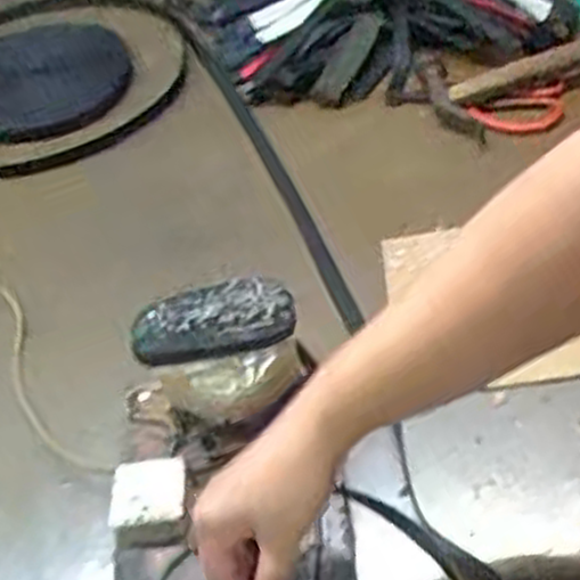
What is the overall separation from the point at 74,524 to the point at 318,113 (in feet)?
1.592

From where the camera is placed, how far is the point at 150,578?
0.563 meters

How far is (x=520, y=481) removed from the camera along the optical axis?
0.597 metres

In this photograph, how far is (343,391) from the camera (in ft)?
1.517

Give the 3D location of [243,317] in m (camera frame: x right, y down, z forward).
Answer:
(-0.028, 0.017, 0.571)

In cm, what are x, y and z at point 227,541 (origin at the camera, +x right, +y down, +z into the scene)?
(-3.2, 13.4, 48.2)

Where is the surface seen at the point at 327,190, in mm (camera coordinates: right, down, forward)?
(41, -103, 948)

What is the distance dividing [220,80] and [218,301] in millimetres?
442

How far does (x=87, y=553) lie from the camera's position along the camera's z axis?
616 mm

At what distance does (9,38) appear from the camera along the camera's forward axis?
3.476 feet

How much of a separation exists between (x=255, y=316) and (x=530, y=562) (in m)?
0.234

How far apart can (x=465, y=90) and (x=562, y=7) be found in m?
0.152

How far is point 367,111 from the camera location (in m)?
0.926

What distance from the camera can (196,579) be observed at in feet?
1.833

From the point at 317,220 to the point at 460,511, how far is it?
1.438ft

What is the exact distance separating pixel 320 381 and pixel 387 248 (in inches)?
12.13

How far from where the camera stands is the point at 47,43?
1053mm

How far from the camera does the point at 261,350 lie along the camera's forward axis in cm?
57.3
